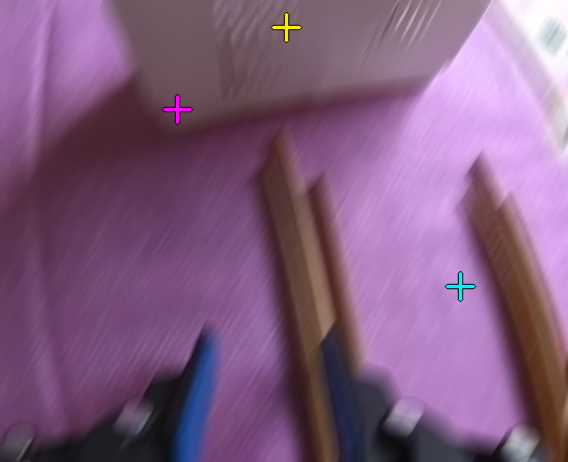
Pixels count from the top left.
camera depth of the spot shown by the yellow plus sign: 12 centimetres
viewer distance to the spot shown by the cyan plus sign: 15 centimetres
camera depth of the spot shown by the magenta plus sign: 15 centimetres
